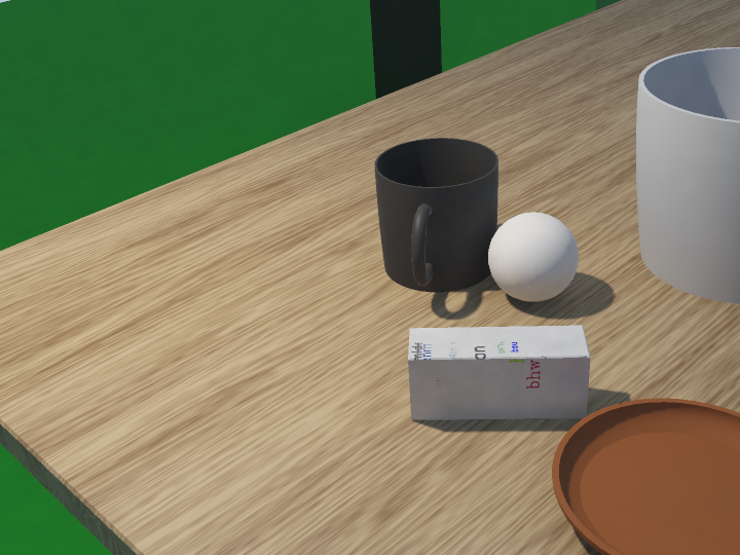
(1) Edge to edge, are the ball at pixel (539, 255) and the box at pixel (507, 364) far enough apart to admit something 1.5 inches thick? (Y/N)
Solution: Y
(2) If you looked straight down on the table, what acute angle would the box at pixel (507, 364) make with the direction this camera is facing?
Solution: 84°
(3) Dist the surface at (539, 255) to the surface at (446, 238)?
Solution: 2.9 inches
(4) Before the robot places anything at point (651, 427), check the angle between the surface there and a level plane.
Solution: 28°
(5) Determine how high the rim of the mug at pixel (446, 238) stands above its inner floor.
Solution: 3.3 inches
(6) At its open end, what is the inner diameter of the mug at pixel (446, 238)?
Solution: 3.6 inches
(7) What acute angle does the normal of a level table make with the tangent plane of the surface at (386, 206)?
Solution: 1°
